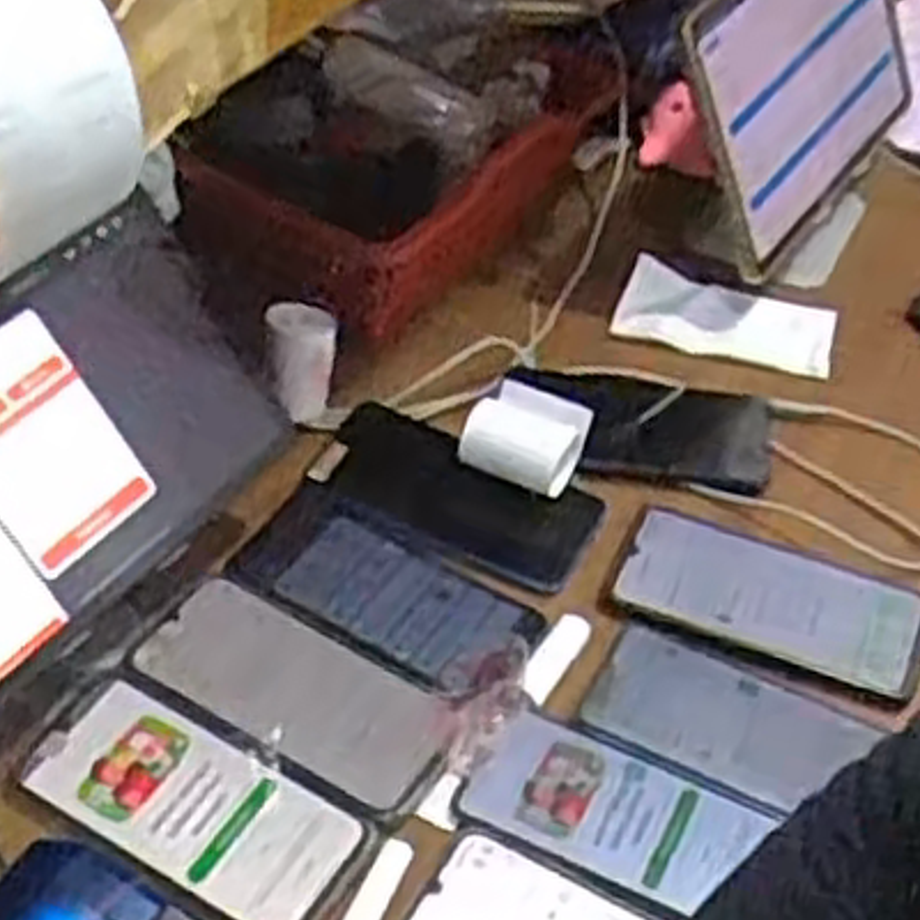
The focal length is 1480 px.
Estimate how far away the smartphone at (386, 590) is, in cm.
79.7
